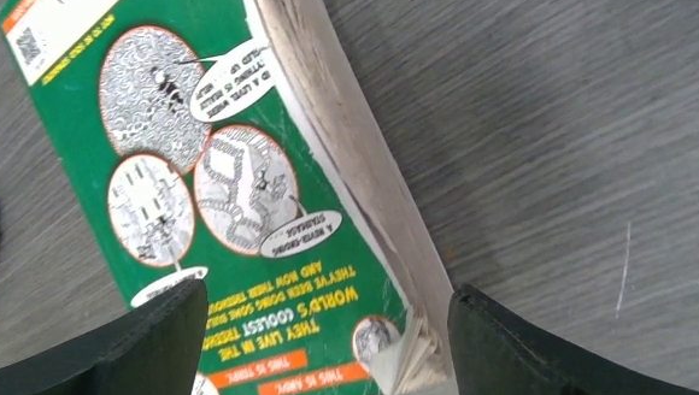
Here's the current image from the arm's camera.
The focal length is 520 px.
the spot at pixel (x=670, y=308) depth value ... 0.157m
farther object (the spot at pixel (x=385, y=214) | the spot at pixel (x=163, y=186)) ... The spot at pixel (x=163, y=186)
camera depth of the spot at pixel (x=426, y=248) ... 0.172m
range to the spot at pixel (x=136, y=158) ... 0.197m
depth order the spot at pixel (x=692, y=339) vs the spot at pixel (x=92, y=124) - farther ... The spot at pixel (x=92, y=124)
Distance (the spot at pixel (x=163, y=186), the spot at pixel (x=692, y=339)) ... 0.184m
